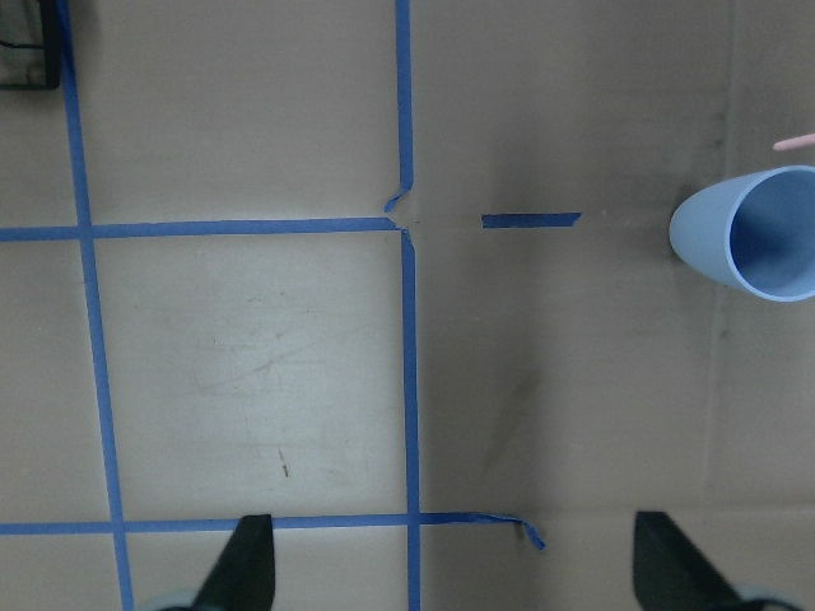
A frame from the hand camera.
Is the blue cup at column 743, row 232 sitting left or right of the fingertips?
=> Going by the photo, right.
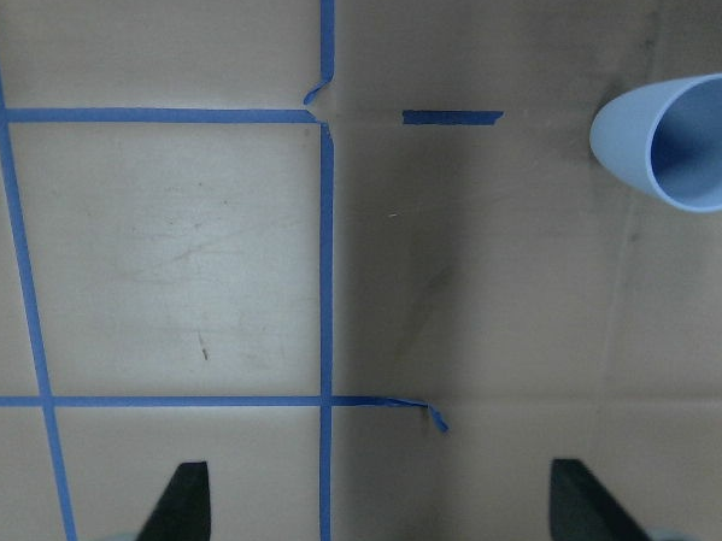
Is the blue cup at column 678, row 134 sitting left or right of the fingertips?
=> Going by the photo, right.
